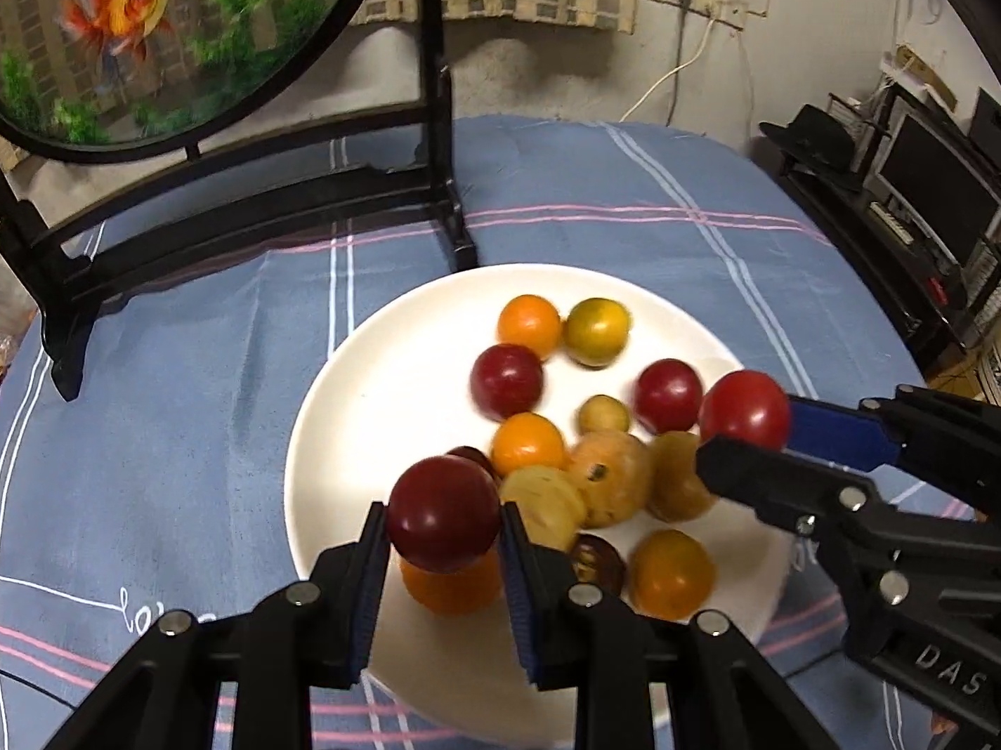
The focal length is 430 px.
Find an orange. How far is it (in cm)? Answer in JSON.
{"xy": [529, 319], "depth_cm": 22.4}
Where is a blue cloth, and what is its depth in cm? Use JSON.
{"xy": [123, 503], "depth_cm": 20.5}
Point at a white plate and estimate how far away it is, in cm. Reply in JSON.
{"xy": [388, 402], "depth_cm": 22.7}
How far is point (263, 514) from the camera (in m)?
0.202
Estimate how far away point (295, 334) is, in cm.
26.9
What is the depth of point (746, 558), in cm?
16.4
